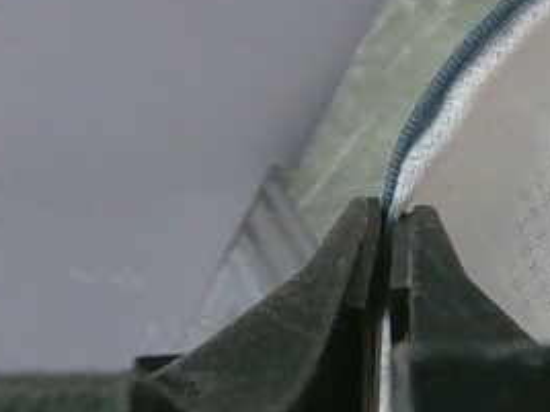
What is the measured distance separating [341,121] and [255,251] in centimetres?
12.6

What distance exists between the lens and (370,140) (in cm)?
60.8

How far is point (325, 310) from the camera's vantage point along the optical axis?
0.316 feet

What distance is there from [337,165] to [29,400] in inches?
24.05

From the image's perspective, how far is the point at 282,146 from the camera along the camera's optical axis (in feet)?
2.331

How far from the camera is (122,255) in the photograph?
0.718 m

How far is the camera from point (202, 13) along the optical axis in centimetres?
64.1

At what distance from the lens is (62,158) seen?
2.183ft

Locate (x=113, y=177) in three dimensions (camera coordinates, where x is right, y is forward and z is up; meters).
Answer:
(-0.115, 0.684, 0.023)

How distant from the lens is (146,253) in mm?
723

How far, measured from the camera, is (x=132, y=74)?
649 mm

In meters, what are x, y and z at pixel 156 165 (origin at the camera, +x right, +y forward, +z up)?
(-0.085, 0.689, 0.032)

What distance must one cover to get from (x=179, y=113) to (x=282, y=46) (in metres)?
0.090

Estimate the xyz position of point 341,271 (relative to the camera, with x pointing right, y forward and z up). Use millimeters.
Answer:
(8, 109, -8)

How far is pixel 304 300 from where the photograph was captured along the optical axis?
10.0 cm
